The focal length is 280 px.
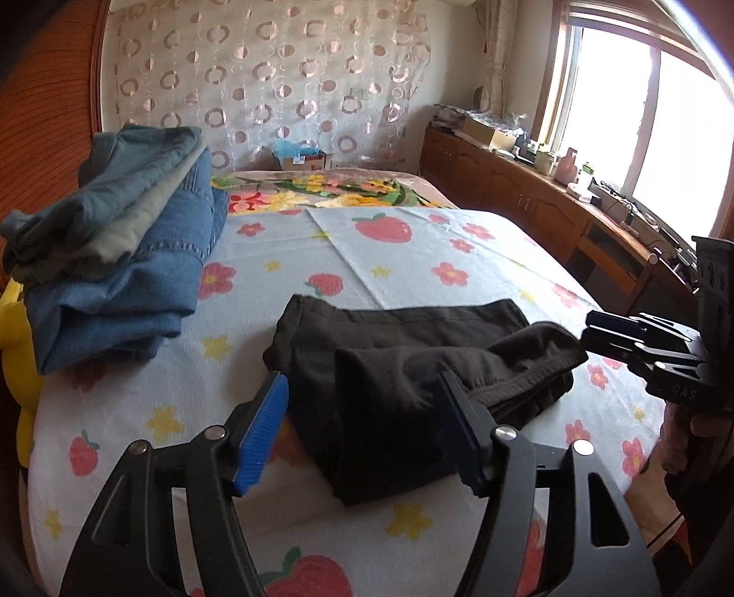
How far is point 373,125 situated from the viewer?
5.806 ft

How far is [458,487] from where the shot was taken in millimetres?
146

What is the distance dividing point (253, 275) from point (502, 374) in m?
0.235

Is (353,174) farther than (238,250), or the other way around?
(353,174)

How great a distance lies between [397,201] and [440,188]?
3.536 feet

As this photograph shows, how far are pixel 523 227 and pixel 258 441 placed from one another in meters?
1.672

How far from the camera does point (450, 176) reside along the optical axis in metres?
1.841

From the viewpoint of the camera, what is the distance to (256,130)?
1.555 meters

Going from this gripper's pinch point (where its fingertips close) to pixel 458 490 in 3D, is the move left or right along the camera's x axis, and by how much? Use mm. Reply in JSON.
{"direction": "right", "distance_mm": 62}

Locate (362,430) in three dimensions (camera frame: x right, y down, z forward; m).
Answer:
(0.001, 0.060, 0.132)

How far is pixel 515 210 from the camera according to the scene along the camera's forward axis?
1.381 metres

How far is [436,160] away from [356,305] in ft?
6.964

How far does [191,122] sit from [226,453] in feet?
6.893

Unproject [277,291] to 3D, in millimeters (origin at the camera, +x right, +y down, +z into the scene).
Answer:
(-76, -17, 255)

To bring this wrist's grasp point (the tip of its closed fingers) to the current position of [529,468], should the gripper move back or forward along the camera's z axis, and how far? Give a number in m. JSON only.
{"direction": "back", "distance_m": 0.075}

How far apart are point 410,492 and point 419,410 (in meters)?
0.067

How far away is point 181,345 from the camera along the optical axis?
19.5 cm

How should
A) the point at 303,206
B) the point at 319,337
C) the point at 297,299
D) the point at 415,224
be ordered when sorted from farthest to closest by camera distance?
the point at 303,206 → the point at 415,224 → the point at 297,299 → the point at 319,337

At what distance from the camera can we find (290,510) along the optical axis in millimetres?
127

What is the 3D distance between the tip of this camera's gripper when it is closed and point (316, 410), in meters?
0.050

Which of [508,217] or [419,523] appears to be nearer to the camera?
[419,523]

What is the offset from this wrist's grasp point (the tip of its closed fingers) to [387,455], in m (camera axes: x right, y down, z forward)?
(0.014, 0.038, -0.002)

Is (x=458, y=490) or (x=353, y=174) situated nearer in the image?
(x=458, y=490)

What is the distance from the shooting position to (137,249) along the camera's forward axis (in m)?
0.151

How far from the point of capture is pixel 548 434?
0.176 meters

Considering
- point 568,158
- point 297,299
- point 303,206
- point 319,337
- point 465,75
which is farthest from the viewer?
point 465,75

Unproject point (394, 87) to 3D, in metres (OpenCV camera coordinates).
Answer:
(0.248, -1.611, 1.586)
